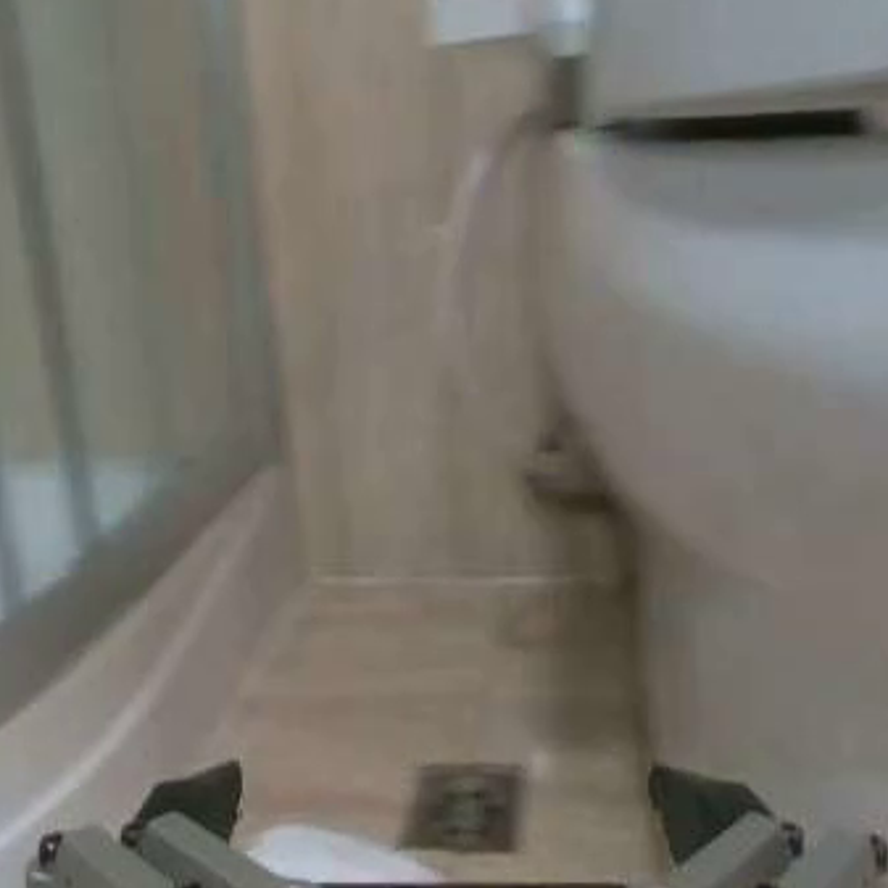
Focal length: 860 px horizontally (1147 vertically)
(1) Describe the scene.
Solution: This is a blurry view of a narrow bathroom floor between a shower enclosure on the left and a white toilet on the right. The wall and floor are beige, and a square drain is set into the floor. A white object lies near the drain, partly cut off by the gripper at the bottom.
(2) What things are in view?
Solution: Toilet, floor drain, shower enclosure, hose, white object, gripper fingers
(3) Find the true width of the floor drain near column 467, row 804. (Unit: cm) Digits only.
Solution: 10.3
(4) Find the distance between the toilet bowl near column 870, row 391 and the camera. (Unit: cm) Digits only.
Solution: 33.0
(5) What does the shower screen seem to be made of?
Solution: It seems to be made of clear glass or plastic panels in a grey frame.
